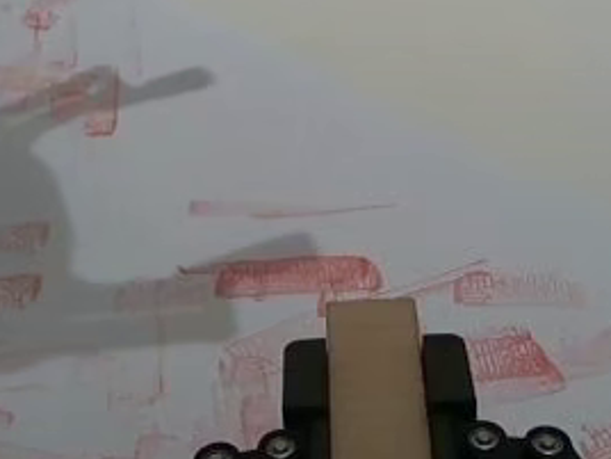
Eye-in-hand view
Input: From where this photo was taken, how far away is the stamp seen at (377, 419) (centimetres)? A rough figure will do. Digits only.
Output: 15
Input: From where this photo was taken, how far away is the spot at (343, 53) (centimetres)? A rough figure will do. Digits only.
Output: 31
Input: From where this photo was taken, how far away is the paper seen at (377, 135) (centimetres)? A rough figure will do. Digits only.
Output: 28
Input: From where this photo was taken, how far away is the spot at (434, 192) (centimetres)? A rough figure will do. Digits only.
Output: 26
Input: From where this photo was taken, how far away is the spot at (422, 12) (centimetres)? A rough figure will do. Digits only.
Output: 33
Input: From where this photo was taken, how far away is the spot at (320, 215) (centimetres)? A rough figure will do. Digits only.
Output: 25
